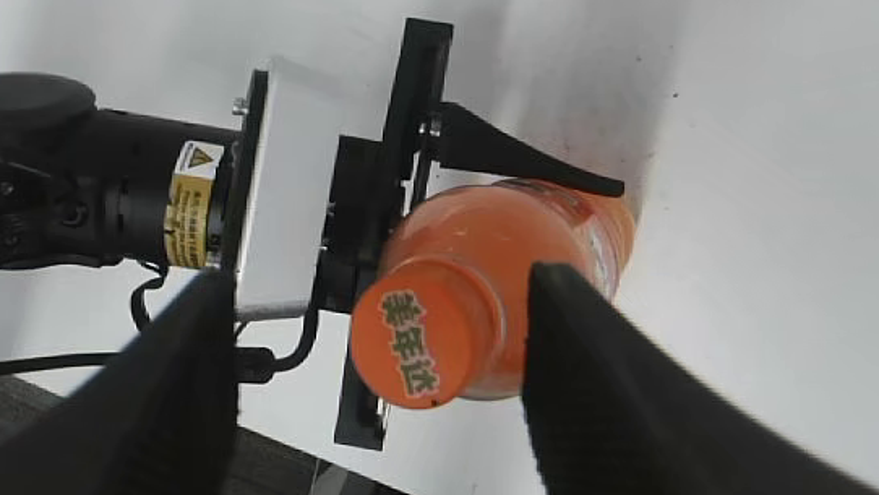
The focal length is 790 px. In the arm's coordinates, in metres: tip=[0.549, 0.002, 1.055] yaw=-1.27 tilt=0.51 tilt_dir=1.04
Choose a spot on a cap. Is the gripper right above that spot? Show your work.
Cap: pixel (412, 343)
Spot straight below the gripper: (463, 265)
Error right in the image ≈ -0.009 m
Error up in the image ≈ -0.015 m
Image right, in the arm's axes = (cos(yaw), sin(yaw)) = (cos(-1.27), sin(-1.27)) = (0.296, -0.955)
Image up, in the arm's axes = (-sin(yaw), cos(yaw)) = (0.955, 0.296)
Move = error right × image right + error up × image up = -0.009 × (0.296, -0.955) + (-0.015) × (0.955, 0.296) = (-0.017, 0.004) m
Target = tip + move = (0.549, 0.002) + (-0.017, 0.004) = (0.532, 0.006) m
Distance to move = √((-0.017)² + 0.004²) = 0.017 m
Lined up (within 0.02 m)? 0.017 < 0.02, so yes
